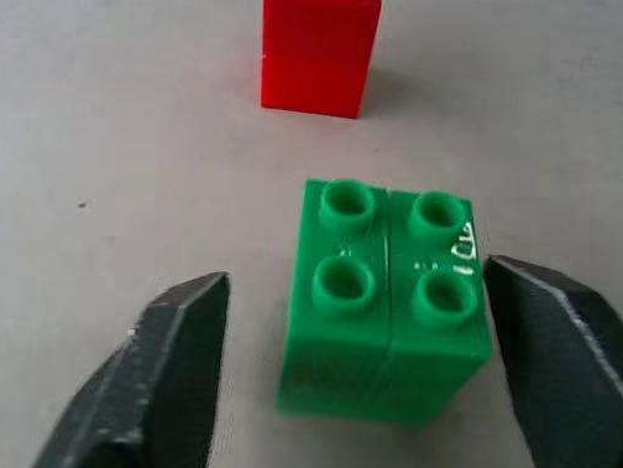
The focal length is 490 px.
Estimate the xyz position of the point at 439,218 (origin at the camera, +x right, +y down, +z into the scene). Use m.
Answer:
(0.024, -0.003, 0.091)

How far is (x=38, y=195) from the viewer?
12.7 centimetres

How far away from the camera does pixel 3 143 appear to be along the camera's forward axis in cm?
13.7

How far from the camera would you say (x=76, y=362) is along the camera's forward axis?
102 millimetres

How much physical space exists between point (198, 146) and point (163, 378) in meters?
0.09

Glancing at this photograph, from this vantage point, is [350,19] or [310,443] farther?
[350,19]

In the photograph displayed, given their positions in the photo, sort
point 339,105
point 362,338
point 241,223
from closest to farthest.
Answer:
point 362,338, point 241,223, point 339,105

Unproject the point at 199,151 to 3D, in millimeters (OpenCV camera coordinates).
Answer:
(-32, -23, 141)

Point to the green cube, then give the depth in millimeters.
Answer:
[382,320], 77 millimeters

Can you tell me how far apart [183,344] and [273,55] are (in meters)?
0.09

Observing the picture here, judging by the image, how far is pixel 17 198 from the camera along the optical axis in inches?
4.96

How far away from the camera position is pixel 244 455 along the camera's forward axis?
9.1cm

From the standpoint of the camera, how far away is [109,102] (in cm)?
15.0

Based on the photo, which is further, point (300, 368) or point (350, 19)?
point (350, 19)

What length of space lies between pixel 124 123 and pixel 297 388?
0.10 meters

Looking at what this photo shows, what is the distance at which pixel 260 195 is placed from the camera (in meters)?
0.13

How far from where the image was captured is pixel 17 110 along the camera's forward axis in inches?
5.71

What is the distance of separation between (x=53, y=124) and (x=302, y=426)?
112mm
